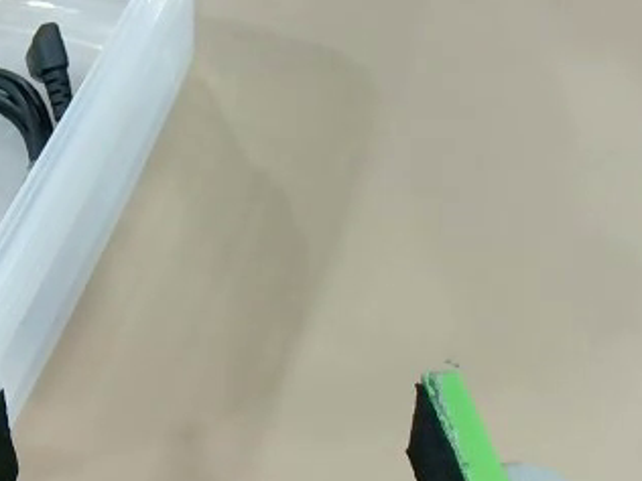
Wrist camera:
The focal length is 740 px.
**Question:** What's the camera depth reading for pixel (372, 96)?
**Answer:** 40.4 centimetres

**Question:** depth from camera for pixel (395, 459)
**Answer:** 32.1 centimetres

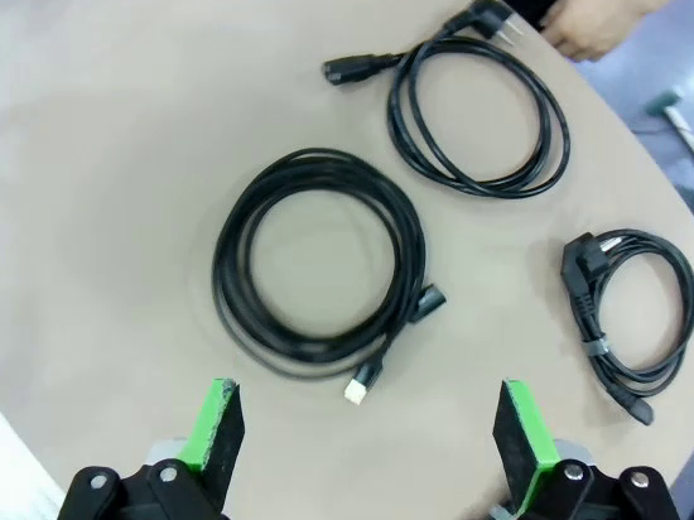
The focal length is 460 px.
**Question:** What's the camera depth reading for pixel (356, 111)?
**Answer:** 34.7 centimetres

**Question:** depth from camera for pixel (437, 184)
**Answer:** 34.5 centimetres

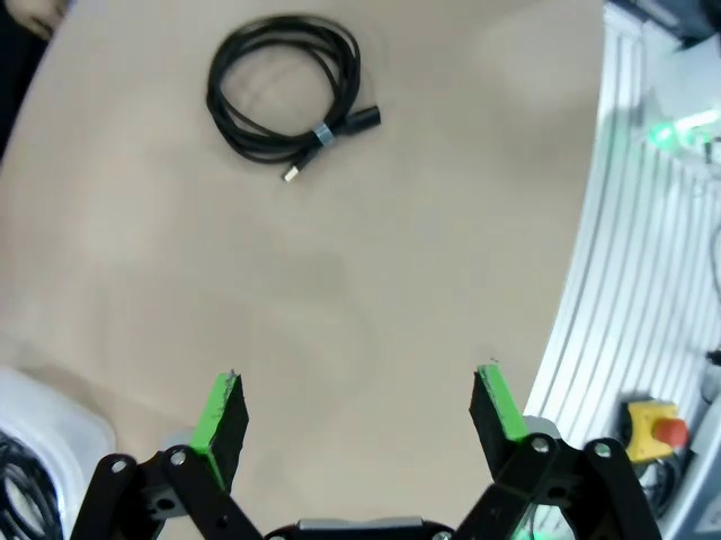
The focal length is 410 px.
**Question:** What's the camera depth reading for pixel (642, 69)?
**Answer:** 47.5 centimetres

**Question:** depth from camera for pixel (559, 480)
**Answer:** 8.9 centimetres

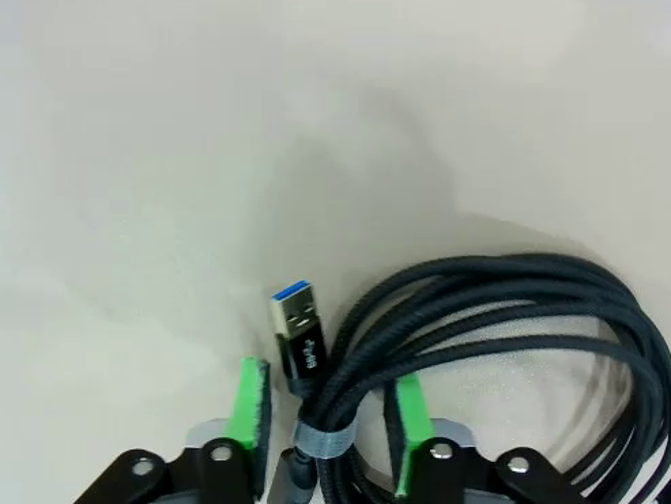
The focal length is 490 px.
**Question:** What's the camera depth reading for pixel (547, 363)?
**Answer:** 15.5 centimetres

**Question:** depth from camera for pixel (660, 313)
**Answer:** 14.8 centimetres

